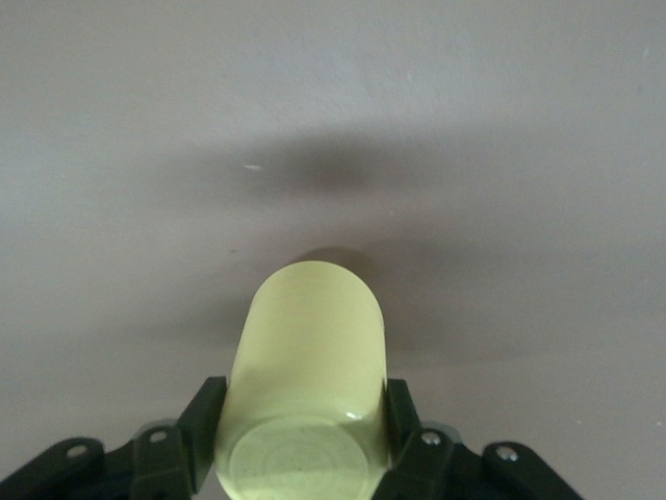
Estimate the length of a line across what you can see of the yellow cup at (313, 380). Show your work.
Real span ≈ 5.7 cm
Edges: (230, 380), (384, 380)
Apparent span = 384 − 230 = 154 px
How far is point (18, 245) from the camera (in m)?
0.232
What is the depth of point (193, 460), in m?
0.119
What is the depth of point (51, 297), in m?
0.240
